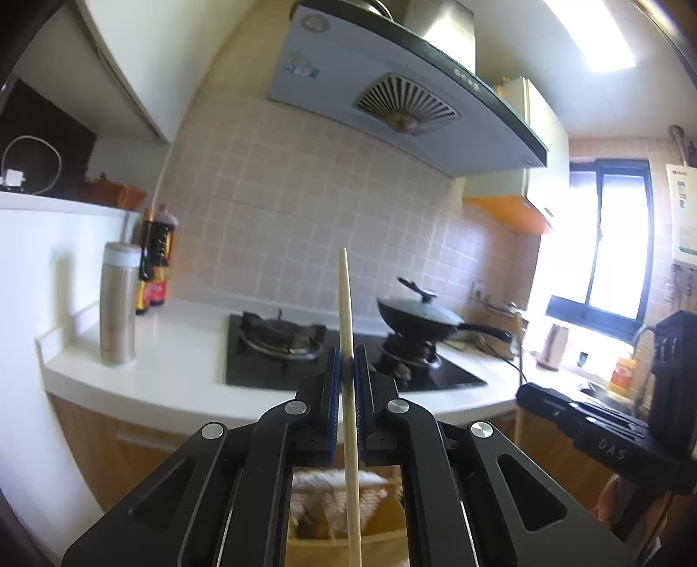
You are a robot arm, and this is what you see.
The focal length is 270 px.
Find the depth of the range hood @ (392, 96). 0.668 metres
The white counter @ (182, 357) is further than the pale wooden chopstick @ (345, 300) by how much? 0.282 metres
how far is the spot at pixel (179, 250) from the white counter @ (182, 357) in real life 0.482 metres
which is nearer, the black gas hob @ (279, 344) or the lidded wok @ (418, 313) the black gas hob
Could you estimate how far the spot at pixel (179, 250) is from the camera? 0.761 metres
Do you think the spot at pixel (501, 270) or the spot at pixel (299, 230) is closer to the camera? the spot at pixel (299, 230)
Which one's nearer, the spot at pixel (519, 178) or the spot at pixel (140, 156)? the spot at pixel (140, 156)
